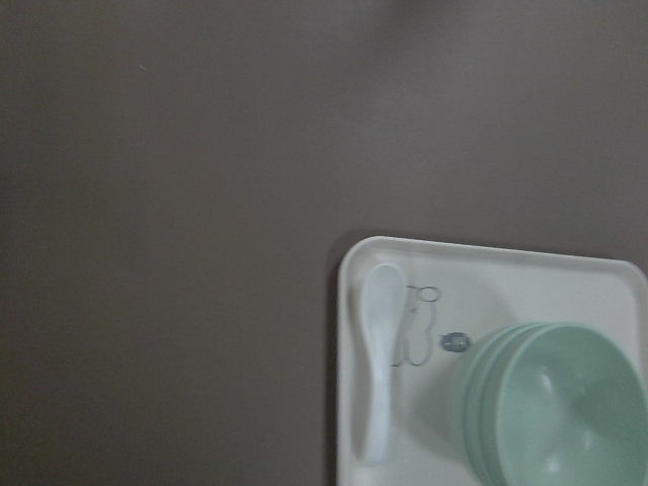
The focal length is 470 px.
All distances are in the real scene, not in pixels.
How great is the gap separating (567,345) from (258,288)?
0.230 meters

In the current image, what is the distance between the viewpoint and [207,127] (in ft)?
1.117

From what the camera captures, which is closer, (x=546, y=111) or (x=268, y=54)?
(x=268, y=54)

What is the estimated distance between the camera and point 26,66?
0.308 metres

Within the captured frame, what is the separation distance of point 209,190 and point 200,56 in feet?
0.329

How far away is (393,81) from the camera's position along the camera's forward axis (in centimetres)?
39.3

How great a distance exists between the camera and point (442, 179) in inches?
15.64

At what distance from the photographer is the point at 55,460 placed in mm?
288

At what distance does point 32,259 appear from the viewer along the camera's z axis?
29.7cm

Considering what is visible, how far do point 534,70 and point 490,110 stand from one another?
69 millimetres

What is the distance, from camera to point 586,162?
0.450 metres

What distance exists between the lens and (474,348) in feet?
1.148

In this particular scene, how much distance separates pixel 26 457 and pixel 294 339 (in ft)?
0.588

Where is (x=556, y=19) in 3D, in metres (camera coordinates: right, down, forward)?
(0.227, -0.221, 0.459)

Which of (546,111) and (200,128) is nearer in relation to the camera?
(200,128)

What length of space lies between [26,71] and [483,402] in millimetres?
369

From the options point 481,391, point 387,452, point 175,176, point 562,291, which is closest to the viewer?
point 481,391

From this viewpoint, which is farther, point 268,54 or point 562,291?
point 562,291

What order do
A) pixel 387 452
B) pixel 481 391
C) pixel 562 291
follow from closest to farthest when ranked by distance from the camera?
pixel 481 391 → pixel 387 452 → pixel 562 291

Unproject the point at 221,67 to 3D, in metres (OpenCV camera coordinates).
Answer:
(-0.076, -0.132, 0.349)

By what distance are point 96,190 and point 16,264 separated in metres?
0.066

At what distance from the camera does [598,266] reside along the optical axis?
43.5cm

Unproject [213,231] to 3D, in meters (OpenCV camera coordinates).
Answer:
(-0.079, -0.010, 0.334)
